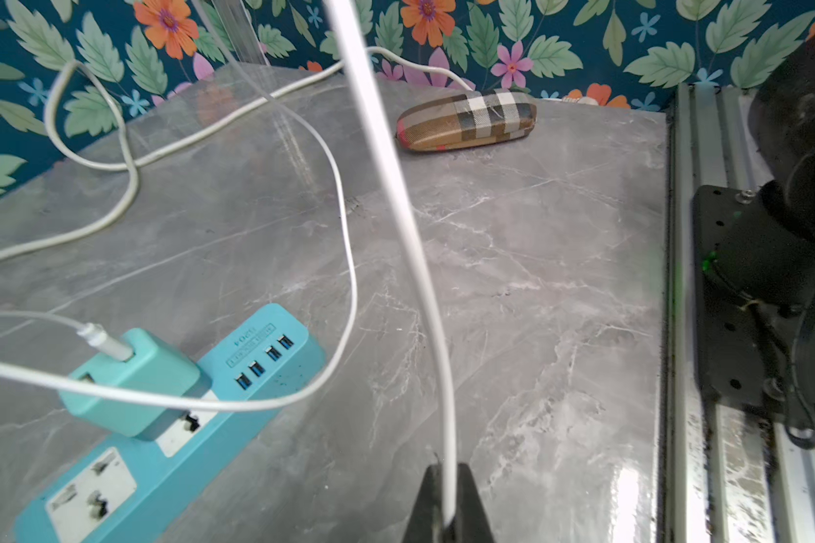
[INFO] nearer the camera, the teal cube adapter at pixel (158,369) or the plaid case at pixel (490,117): teal cube adapter
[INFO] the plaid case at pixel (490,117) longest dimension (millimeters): 162
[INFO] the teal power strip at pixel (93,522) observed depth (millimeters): 162
